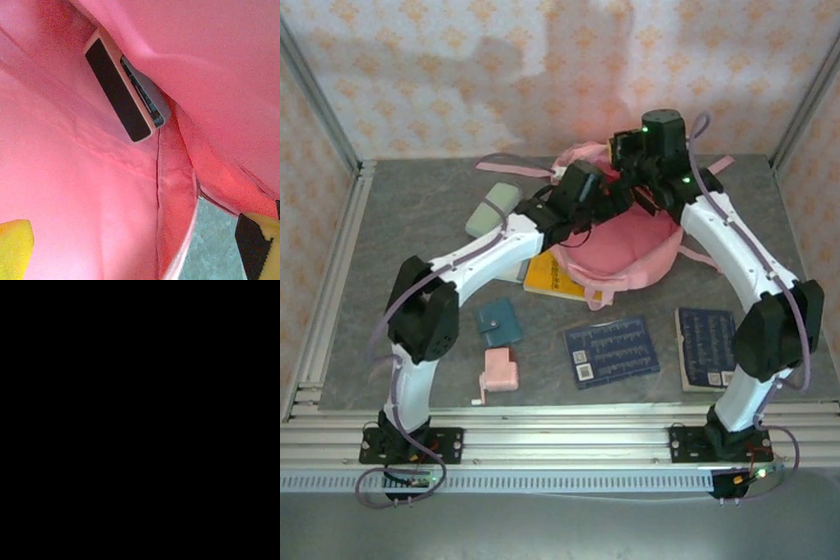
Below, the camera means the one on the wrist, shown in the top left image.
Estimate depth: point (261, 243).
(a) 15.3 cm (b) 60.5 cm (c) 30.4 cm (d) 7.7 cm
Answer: (d)
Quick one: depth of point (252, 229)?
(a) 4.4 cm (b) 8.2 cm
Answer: (b)
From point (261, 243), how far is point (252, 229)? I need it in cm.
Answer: 0.6 cm.
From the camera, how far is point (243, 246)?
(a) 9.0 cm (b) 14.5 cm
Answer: (a)
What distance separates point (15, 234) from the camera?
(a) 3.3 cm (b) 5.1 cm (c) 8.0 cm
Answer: (c)
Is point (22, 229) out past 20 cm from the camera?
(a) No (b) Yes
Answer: (a)
